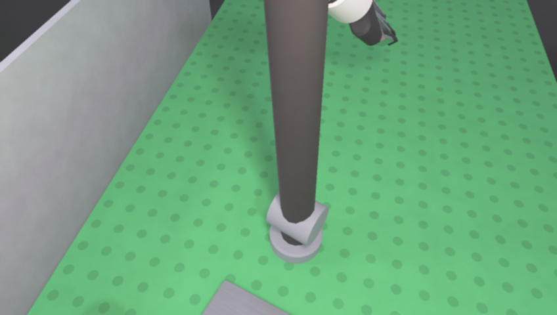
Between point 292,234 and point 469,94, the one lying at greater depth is point 469,94.
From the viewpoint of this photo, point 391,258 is 752 mm away.
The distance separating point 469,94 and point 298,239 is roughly 696 mm.
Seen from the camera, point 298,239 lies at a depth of 676 mm.
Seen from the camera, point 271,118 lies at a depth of 997 mm.
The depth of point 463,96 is 1059 mm.
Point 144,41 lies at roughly 1237 mm from the camera.
